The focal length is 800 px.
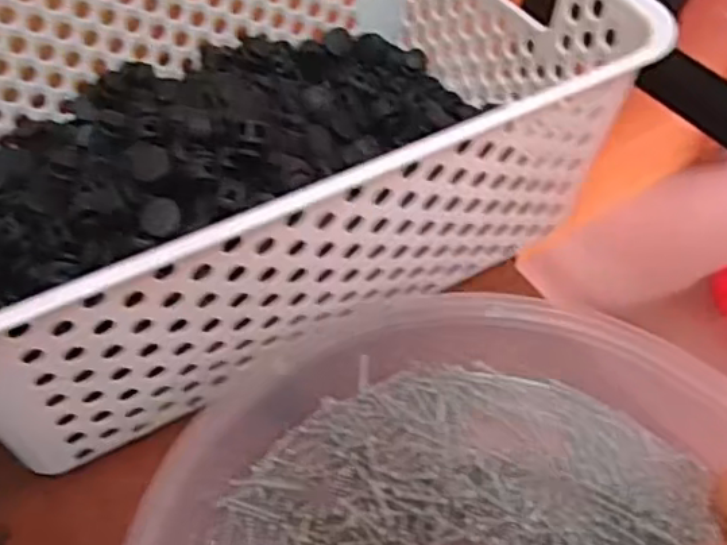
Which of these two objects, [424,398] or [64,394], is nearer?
[64,394]

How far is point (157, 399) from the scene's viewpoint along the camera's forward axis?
0.30m

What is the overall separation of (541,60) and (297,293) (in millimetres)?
179

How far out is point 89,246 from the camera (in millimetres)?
321

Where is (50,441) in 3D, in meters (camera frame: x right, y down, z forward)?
(-0.114, 0.061, 0.285)

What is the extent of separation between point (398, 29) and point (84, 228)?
0.758 feet

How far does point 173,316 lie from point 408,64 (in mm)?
246

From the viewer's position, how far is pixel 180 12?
0.41 meters

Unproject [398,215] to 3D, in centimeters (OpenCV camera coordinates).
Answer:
(1.2, -2.1, 29.0)

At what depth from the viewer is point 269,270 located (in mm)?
271

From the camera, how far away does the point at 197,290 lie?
25.9 cm

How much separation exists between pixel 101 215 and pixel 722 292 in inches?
35.78

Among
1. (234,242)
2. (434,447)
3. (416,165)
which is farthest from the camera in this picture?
(434,447)

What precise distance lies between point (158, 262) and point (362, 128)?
0.606 ft

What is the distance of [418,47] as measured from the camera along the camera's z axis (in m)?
0.45

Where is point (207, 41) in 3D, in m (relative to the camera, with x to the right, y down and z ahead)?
(-0.085, -0.125, 0.426)

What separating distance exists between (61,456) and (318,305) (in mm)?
112

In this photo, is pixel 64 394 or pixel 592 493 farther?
pixel 592 493

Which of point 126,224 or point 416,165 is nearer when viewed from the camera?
point 416,165

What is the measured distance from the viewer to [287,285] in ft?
0.94

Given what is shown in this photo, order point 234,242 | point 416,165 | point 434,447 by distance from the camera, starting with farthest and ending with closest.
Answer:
1. point 434,447
2. point 416,165
3. point 234,242

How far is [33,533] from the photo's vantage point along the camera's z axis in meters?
0.30

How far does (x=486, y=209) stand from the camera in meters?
0.33
